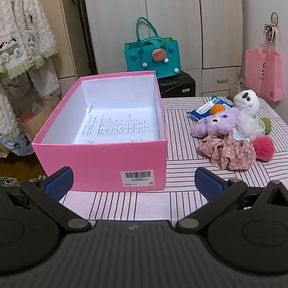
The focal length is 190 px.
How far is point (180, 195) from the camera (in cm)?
28.3
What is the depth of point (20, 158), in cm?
135.9
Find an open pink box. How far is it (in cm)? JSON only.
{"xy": [102, 163], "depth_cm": 25.9}
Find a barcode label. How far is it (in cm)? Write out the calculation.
Pixel: (137, 178)
Edge pixels: (121, 179), (154, 177)
Apparent span = sqrt((154 - 121)^2 + (179 - 177)^2) = 33 px
Actual span: about 4.9 cm
Depth = focal length * actual span / apparent span = 190 * 4.9 / 33 = 28.2 cm
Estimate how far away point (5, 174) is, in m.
1.204
